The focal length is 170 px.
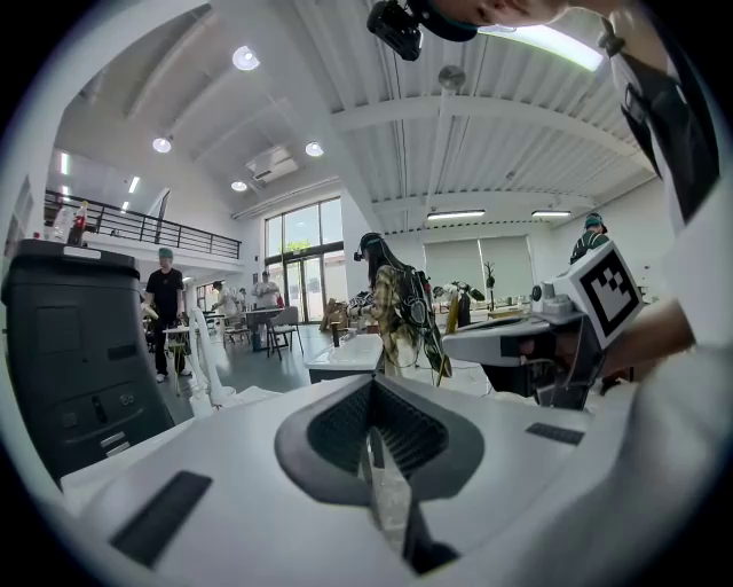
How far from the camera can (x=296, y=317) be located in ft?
8.268

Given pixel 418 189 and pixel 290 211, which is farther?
pixel 290 211

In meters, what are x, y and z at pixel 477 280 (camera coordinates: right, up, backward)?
(2.883, 0.291, -4.226)

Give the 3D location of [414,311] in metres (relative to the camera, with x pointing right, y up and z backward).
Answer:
(0.283, -0.130, -1.087)

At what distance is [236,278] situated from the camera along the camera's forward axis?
5.253 m

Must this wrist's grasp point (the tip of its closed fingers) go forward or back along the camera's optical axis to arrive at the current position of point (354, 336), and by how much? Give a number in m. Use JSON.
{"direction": "forward", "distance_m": 1.341}

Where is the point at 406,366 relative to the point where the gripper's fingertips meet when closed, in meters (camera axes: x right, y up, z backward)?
(0.236, -0.456, -0.992)

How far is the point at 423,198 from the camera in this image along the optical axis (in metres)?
2.976

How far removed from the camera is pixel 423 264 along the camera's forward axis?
14.865 ft

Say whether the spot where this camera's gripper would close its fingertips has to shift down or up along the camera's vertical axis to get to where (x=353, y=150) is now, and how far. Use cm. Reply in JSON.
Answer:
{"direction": "up", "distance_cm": 178.6}

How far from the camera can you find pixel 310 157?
4.194 meters

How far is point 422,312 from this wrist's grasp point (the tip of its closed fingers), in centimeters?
104.1

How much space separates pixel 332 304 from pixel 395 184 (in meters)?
3.395

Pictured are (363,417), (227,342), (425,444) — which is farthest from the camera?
(227,342)

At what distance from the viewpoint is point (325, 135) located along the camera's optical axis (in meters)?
1.340

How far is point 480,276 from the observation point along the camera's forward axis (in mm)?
4207

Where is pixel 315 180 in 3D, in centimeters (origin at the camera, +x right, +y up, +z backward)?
(-165.1, 335.9, -460.1)

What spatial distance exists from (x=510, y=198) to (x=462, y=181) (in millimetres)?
1224

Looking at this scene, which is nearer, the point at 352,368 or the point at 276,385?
the point at 352,368

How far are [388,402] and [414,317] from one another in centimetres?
105.1

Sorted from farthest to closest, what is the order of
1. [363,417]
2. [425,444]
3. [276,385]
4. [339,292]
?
[339,292], [276,385], [363,417], [425,444]

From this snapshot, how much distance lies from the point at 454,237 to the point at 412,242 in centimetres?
114.5

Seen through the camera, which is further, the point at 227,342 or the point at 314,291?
the point at 314,291

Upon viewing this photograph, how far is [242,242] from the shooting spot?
5.348 m

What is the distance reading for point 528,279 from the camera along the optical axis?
3.808 m

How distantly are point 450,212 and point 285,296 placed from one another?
5.426 meters

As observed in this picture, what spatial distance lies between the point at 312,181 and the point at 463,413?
596.1cm
